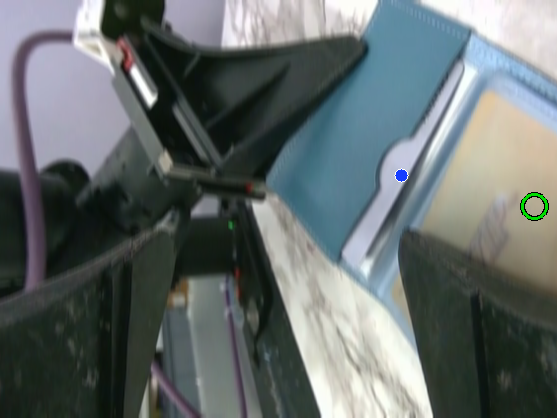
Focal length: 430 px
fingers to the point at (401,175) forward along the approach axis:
2.3 cm
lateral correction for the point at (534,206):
right
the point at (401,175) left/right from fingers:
right by 4.3 cm
